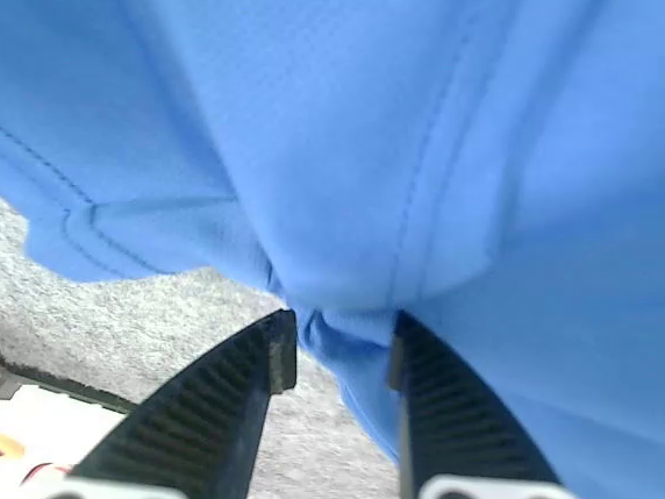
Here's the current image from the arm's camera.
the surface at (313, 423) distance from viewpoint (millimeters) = 204
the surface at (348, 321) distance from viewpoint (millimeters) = 141
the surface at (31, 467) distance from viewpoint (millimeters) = 257
